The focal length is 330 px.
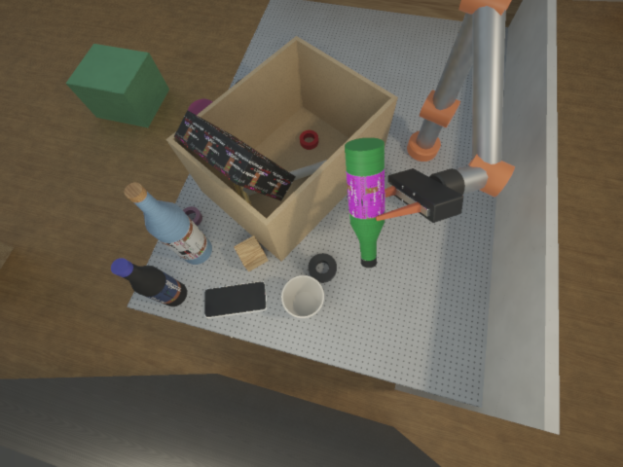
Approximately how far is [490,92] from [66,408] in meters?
0.829

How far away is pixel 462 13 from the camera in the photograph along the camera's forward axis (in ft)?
3.563

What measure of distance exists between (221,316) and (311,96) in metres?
0.627

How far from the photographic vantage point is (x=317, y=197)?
2.392 ft

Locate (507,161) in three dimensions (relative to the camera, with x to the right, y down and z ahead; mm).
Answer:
(495, -183, 842)

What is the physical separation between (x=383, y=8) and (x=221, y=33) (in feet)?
5.898

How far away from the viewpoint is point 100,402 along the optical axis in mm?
566

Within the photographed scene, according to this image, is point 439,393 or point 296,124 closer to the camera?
point 439,393

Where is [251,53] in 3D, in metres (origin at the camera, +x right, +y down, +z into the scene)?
(-0.196, -0.589, 1.093)

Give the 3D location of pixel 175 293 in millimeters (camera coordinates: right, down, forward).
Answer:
(-301, 133, 738)

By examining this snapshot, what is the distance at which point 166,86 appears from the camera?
7.440ft

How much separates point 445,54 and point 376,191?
0.801m

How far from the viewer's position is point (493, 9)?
0.533 meters

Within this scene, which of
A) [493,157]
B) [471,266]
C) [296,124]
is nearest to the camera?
[493,157]

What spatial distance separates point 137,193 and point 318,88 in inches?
21.33

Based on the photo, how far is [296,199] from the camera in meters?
0.645

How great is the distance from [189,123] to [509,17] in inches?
41.88

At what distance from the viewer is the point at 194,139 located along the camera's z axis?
2.194ft

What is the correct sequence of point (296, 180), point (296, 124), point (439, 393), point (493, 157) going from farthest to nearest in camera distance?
point (296, 124) → point (296, 180) → point (439, 393) → point (493, 157)

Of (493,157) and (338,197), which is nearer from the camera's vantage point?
(493,157)

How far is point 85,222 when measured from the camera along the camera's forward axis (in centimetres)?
193.8

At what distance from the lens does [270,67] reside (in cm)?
78.6
